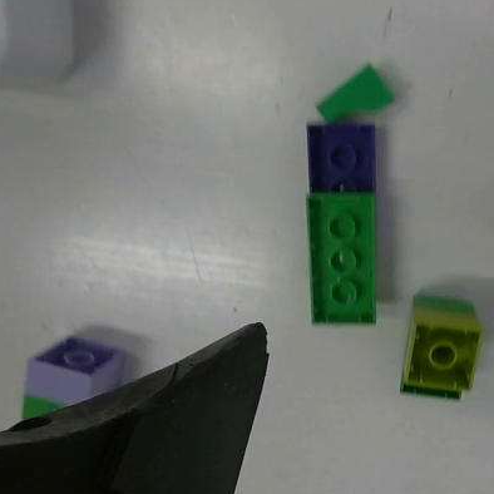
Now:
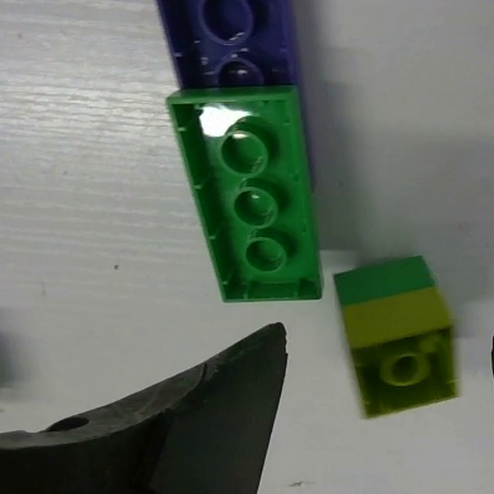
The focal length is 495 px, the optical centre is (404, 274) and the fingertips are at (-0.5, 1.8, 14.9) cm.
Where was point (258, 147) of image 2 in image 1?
[350, 225]
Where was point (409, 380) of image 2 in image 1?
[445, 365]
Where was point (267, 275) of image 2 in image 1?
[343, 307]
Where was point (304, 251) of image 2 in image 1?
[366, 293]
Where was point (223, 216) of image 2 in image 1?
[321, 268]
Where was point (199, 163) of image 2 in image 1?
[315, 232]
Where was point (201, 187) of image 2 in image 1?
[313, 247]
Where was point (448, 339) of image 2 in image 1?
[476, 344]
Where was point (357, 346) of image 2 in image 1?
[418, 323]
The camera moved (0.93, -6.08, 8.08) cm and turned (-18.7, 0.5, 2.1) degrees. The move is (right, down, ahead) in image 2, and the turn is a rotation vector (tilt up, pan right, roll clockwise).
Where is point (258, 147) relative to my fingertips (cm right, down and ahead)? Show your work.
In image 1: (350, 225)
Lens distortion: small
Without the rotation = (350, 225) rotated by (18.7, -0.5, -2.1) degrees = (335, 52)
Disparity in y = 52 - 147 = -95 px
Pixels from centre = 52 - 274 = -222 px
Depth = (focal length * move down - pixels from centre * move ahead) / disparity = (495 * (-6.08) - (-222) * 8.08) / (-95) = (-3009.6 - (-1793.76)) / (-95) = -1215.84 / (-95) = 12.8 cm
Right of the camera = (x - centre x) * depth / focal length = (258 - 404) * 12.8 / 495 = -3.8 cm
Down from the camera = (y - centre y) * depth / focal length = (147 - 274) * 12.8 / 495 = -3.3 cm
Offset = (right, down, depth) - fingertips = (-3.8, -3.3, 12.8) - (-0.5, 1.8, 14.9) = (-3.3, -5.1, -2.1) cm
Between the fingers? no
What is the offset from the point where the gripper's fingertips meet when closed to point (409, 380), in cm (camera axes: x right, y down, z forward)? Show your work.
In image 1: (445, 365)
Lens distortion: small
Without the rotation = (445, 365) rotated by (18.7, -0.5, -2.1) degrees = (441, 200)
Disparity in y = 200 - 380 = -180 px
Pixels from centre = 200 - 274 = -74 px
Depth = (focal length * move down - pixels from centre * move ahead) / disparity = (495 * (-6.08) - (-74) * 8.08) / (-180) = (-3009.6 - (-597.92)) / (-180) = -2411.68 / (-180) = 13.4 cm
Right of the camera = (x - centre x) * depth / focal length = (409 - 404) * 13.4 / 495 = 0.1 cm
Down from the camera = (y - centre y) * depth / focal length = (380 - 274) * 13.4 / 495 = 2.9 cm
Offset = (right, down, depth) - fingertips = (0.1, 2.9, 13.4) - (-0.5, 1.8, 14.9) = (0.6, 1.1, -1.5) cm
Between the fingers? yes
